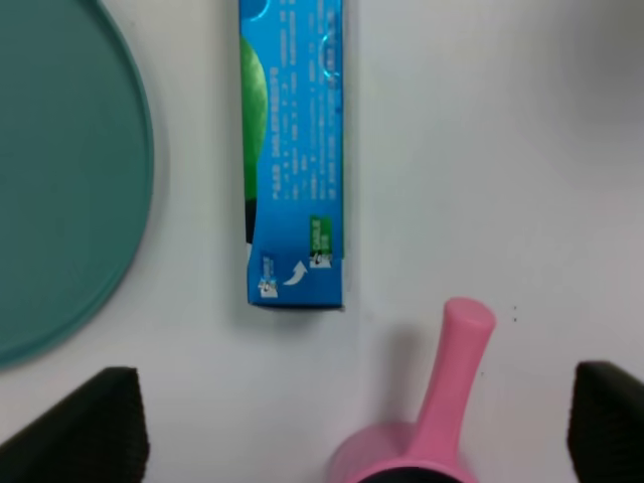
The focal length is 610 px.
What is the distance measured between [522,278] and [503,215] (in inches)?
1.32

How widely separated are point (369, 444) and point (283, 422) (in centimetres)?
4.9

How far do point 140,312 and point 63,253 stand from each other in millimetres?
49

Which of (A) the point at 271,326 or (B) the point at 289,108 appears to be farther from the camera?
(A) the point at 271,326

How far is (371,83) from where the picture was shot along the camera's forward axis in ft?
0.993

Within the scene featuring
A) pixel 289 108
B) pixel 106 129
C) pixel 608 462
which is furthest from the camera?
pixel 106 129

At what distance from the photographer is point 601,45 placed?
0.300 m

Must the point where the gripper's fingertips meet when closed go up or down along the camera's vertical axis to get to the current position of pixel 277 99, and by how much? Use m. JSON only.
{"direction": "up", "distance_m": 0.090}

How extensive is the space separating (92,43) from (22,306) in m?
0.139

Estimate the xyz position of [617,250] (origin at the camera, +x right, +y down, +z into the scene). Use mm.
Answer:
(146, 3, 310)

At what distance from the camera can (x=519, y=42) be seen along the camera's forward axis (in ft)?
0.983

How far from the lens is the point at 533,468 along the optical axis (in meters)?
0.324

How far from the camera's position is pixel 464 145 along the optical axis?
30.5 centimetres

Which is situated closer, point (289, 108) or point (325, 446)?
point (289, 108)

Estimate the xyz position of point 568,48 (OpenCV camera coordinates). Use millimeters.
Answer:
(117, -95, 300)

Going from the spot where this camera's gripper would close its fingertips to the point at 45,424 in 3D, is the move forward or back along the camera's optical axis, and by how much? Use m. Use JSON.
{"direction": "back", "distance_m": 0.028}

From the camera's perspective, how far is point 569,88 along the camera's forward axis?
11.89 inches

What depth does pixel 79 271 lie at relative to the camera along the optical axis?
0.318 meters

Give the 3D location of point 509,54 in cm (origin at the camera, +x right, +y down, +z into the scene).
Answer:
(8.9, -9.3, 30.0)

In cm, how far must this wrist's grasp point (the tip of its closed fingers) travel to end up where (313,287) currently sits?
13.8

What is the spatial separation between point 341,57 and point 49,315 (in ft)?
0.660

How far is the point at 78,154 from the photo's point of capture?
0.311 meters

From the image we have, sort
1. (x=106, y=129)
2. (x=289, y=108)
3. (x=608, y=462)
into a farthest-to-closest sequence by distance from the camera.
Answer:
1. (x=106, y=129)
2. (x=289, y=108)
3. (x=608, y=462)

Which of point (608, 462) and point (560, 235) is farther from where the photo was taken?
point (560, 235)

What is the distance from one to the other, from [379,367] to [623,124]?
172mm

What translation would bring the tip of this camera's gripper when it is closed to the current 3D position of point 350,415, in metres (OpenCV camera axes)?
(0.009, 0.060, 0.201)

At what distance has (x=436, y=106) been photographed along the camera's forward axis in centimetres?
30.3
